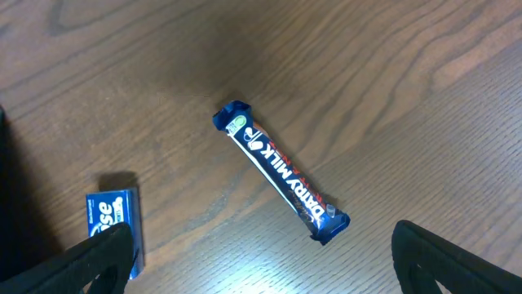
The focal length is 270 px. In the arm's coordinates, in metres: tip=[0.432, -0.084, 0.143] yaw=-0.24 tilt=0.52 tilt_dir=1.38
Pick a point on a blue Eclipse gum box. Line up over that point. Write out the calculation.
Blue Eclipse gum box: at (112, 205)
Spot straight below the gripper: (263, 198)
Gap right in the picture ~ -0.131 m
Gap up in the picture ~ -0.005 m
Picture right, in the arm's axes = (cos(yaw), sin(yaw)) = (cos(-0.24), sin(-0.24)) = (0.971, -0.238)
Picture up, in the arm's axes = (-sin(yaw), cos(yaw)) = (0.238, 0.971)
Move = gap right * picture right + gap up * picture up = -0.131 * (0.971, -0.238) + (-0.005) * (0.238, 0.971) = (-0.128, 0.026) m
Goal = tip + move = (0.432, -0.084) + (-0.128, 0.026) = (0.304, -0.058) m
Length of the move = sqrt((-0.128)**2 + 0.026**2) = 0.131 m
Lined up to begin with (within 0.02 m)? 0.131 >= 0.02, so no
